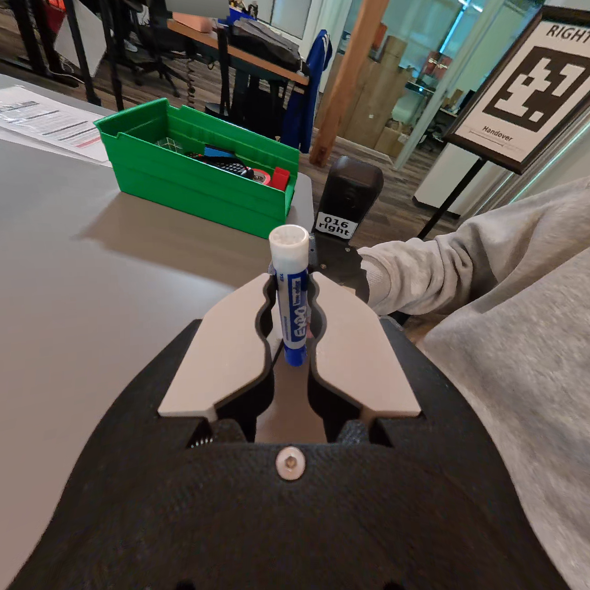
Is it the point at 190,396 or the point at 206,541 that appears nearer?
the point at 206,541

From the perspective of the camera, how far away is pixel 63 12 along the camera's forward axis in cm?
254.9

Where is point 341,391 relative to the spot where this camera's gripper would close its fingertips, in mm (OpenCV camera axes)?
(14, 36, -76)

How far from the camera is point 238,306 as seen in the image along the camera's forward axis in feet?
0.333

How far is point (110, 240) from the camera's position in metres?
0.347

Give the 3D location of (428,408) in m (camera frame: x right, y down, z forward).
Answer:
(0.034, 0.029, 0.064)

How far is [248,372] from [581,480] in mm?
299

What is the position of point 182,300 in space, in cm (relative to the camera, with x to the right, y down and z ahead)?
(-14.5, 0.7, 31.9)

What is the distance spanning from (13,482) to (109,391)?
0.075m

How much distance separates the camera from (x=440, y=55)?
423.4cm

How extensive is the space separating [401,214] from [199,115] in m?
2.588

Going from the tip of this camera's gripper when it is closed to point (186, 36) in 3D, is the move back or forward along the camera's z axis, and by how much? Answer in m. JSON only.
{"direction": "forward", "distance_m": 1.231}

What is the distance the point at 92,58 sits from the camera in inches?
86.35

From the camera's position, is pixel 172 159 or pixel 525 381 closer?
pixel 525 381

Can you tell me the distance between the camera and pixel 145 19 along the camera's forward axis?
2991 millimetres

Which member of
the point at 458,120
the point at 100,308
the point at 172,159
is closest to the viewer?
the point at 100,308

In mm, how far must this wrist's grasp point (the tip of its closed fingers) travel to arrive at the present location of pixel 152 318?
225

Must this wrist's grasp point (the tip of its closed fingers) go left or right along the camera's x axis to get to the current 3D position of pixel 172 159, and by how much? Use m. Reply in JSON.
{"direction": "left", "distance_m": 0.177}

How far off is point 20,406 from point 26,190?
1.082 ft

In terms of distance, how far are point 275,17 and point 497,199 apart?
18.508 feet

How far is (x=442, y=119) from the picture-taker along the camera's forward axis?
454.2 cm

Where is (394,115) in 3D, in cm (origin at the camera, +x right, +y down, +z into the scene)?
(167.0, -303.3, 417.2)

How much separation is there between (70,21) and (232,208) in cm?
100.5

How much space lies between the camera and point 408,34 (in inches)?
166.92

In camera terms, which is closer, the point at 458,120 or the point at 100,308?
the point at 100,308

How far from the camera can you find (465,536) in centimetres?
4.1

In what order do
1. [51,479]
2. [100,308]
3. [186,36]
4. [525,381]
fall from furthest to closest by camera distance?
[186,36]
[100,308]
[525,381]
[51,479]
